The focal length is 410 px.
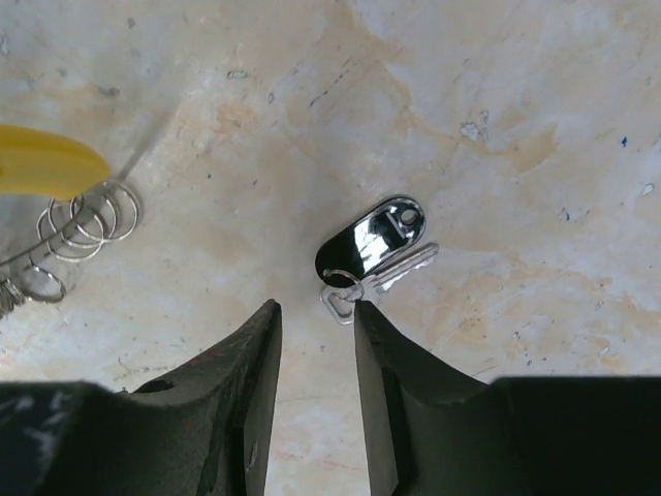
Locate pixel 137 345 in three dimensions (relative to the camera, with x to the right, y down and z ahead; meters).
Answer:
(-0.084, 0.041, 0.175)

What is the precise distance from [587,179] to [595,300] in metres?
0.062

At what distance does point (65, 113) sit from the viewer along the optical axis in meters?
0.134

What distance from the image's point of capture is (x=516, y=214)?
0.166m

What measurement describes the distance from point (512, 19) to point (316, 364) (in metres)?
0.157

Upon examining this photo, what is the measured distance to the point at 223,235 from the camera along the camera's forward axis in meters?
0.158

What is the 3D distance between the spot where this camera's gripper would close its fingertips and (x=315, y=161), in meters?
0.053

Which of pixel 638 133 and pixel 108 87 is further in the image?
pixel 638 133

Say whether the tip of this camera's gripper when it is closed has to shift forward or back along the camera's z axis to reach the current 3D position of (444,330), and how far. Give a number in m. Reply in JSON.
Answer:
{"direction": "forward", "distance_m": 0.038}

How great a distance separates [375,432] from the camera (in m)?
0.099

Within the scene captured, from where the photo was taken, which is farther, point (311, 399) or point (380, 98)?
point (311, 399)

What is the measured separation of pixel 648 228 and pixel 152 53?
20.9 cm

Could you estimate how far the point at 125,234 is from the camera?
0.154m

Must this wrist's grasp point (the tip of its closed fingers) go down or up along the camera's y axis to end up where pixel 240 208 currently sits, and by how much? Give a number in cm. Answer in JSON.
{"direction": "up", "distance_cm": 3.7}

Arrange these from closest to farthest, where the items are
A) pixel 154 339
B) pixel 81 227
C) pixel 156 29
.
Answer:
1. pixel 156 29
2. pixel 81 227
3. pixel 154 339

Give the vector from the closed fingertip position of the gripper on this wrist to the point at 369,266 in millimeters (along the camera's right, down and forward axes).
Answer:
(20, -14, 20)

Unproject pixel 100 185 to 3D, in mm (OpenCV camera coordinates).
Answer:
(-83, -24, 145)

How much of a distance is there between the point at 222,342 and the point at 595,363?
19.7 cm

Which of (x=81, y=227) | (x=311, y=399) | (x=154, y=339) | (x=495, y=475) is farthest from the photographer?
(x=311, y=399)

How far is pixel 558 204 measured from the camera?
0.166 m

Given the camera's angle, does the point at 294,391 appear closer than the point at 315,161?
No

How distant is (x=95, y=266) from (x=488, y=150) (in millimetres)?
159

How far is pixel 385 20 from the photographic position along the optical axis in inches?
5.18

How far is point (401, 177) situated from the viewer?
155 millimetres

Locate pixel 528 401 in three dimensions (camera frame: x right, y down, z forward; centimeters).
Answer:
(1.7, 1.3, 3.5)

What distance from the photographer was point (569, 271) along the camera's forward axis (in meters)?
0.180

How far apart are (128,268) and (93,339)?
0.130 feet
